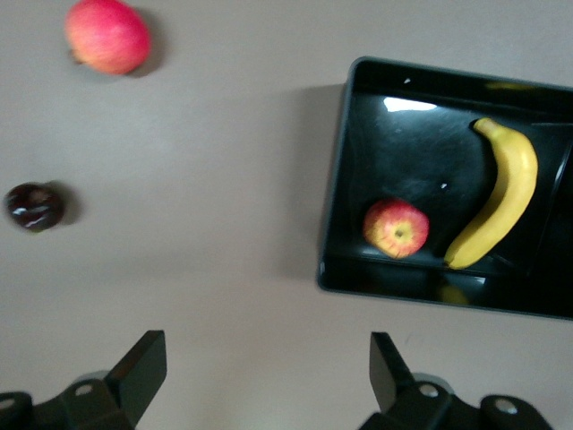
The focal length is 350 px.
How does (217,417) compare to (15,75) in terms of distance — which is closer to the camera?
(15,75)

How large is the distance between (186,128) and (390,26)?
0.28 m

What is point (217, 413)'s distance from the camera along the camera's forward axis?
539 millimetres

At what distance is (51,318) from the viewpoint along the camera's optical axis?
49.9cm

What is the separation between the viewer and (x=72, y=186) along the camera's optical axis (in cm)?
45.1

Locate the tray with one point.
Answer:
(336, 206)

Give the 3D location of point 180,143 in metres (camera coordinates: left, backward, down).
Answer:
(0.138, -0.438, -0.095)

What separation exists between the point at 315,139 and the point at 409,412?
377 millimetres

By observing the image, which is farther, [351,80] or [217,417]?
[217,417]

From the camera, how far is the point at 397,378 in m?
0.12

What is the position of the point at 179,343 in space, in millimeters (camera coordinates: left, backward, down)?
(162, -509, 183)

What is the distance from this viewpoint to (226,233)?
18.40 inches

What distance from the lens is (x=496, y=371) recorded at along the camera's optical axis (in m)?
0.52

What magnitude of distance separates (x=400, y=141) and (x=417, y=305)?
9.22 inches

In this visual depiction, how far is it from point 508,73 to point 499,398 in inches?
17.42

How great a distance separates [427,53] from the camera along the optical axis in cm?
41.3

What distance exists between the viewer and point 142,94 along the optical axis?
42.4cm

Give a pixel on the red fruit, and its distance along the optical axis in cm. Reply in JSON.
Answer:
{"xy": [108, 34], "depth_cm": 34.7}

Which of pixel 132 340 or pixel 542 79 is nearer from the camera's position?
pixel 542 79
